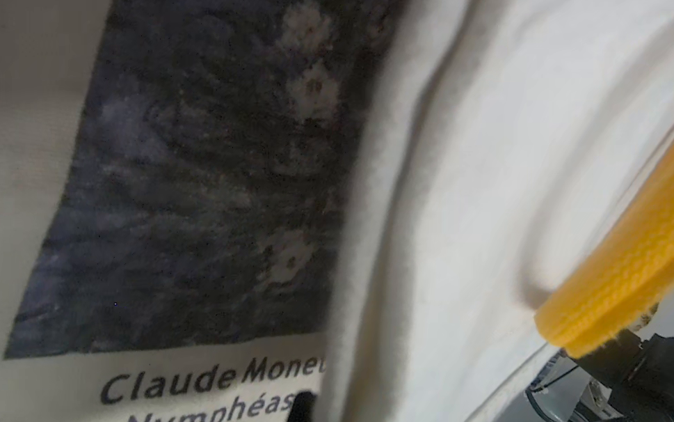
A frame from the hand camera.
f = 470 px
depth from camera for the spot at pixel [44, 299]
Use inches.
5.0 inches
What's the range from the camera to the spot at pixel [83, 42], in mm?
98 millimetres
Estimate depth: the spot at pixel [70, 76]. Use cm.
10.1 centimetres
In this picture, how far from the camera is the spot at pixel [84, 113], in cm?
10.8 centimetres
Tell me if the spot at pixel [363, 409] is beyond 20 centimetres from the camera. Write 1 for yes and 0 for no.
0
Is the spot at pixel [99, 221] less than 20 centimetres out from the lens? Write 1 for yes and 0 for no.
1
